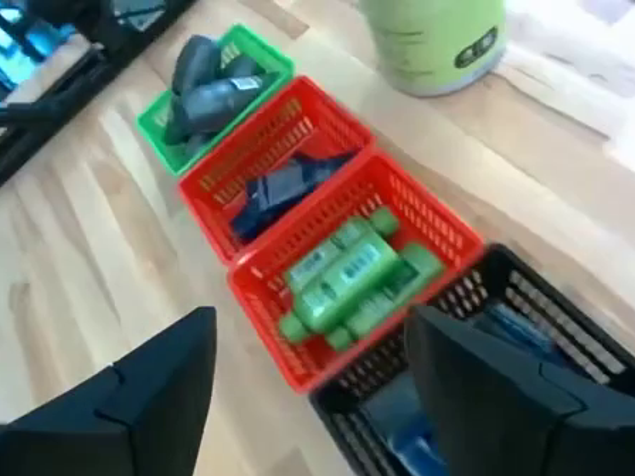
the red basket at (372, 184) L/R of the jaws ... right
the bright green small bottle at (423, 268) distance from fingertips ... 23.2 cm
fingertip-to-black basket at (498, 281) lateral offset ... 13.6 cm to the right
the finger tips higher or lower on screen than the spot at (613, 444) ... higher
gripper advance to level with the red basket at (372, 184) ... 26.4 cm
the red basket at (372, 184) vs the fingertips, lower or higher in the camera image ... higher
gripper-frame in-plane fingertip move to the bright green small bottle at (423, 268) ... 9.1 cm to the right, 6.7 cm down
